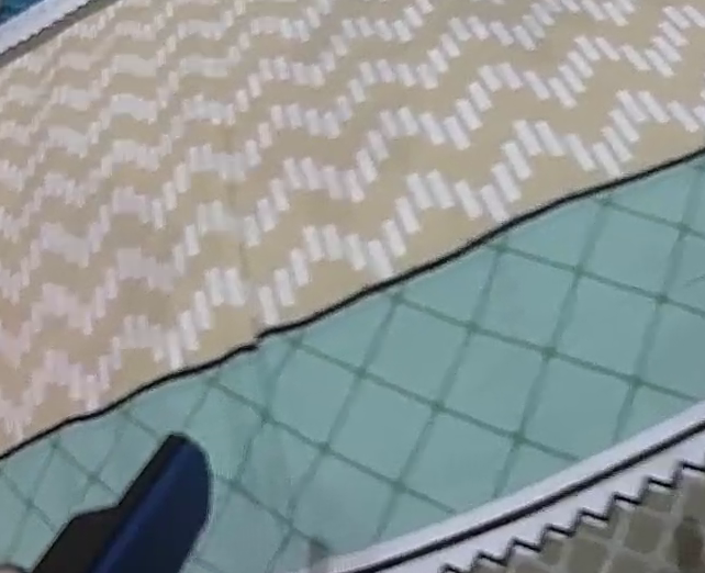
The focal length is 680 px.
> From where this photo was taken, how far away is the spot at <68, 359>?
0.251m
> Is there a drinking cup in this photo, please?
No, there isn't.
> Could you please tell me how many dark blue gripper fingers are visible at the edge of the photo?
There is one dark blue gripper finger visible.
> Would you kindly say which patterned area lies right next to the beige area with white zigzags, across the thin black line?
The teal area with the diamond grid is next to the beige area.
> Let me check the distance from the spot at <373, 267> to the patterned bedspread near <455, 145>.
0.053m
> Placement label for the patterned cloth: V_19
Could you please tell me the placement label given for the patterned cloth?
V_19
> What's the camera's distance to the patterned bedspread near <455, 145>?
0.230m
